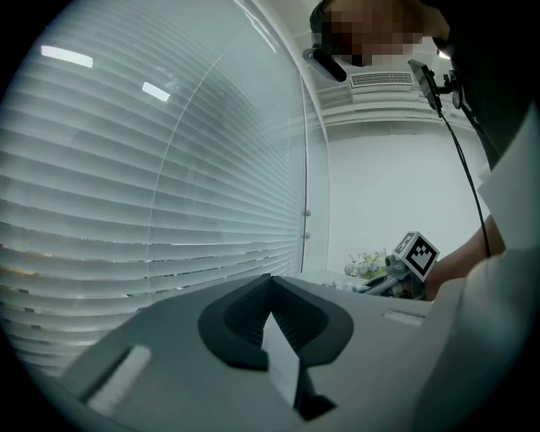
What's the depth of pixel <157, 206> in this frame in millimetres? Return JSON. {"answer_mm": 129}
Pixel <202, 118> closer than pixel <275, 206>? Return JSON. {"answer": true}
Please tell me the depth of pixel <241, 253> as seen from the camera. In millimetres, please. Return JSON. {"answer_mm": 259}
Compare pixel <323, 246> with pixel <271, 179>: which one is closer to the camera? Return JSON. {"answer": "pixel <271, 179>"}
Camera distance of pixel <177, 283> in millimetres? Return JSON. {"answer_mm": 143}
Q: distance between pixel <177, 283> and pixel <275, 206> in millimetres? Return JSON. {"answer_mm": 306}
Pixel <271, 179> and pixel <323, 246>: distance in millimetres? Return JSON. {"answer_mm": 999}
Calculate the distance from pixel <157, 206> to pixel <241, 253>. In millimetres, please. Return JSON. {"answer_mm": 179}
